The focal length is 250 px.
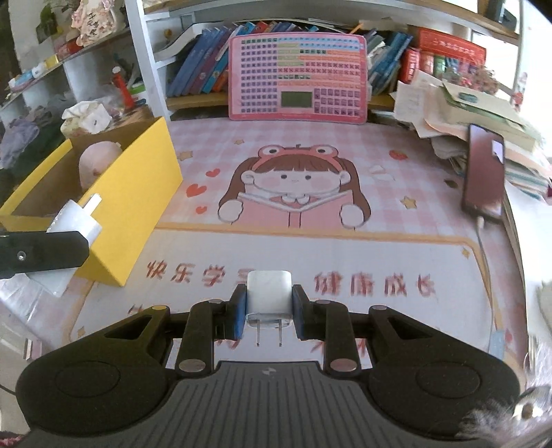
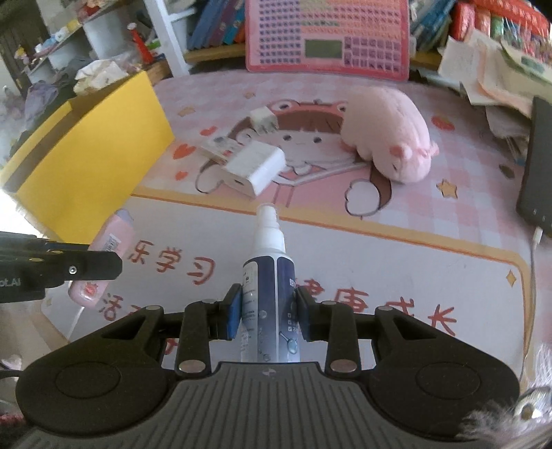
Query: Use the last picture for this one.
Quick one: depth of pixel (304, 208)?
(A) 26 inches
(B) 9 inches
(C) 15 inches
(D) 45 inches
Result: B
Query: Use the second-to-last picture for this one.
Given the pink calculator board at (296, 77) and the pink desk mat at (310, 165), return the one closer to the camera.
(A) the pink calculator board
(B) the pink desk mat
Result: B
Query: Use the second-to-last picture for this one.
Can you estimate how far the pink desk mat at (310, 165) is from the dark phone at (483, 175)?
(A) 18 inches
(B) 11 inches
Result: B
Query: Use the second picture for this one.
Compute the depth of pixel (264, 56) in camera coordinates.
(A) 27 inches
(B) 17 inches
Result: B
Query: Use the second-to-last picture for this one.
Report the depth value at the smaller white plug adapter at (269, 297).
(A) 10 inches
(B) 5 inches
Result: B
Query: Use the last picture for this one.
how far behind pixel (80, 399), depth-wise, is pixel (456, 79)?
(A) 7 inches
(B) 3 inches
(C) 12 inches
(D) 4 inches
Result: A
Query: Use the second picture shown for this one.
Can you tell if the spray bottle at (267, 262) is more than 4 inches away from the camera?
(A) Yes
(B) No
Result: A
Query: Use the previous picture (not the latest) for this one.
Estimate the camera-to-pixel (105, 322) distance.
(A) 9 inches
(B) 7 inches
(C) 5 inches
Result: A
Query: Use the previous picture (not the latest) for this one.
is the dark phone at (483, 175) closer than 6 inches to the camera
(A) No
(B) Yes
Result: A
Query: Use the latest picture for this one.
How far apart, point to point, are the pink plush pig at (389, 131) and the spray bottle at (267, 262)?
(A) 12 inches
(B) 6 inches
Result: B
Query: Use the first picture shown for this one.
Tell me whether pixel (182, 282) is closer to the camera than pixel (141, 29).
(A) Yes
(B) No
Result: A
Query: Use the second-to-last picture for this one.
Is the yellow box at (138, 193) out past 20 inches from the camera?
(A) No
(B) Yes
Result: A
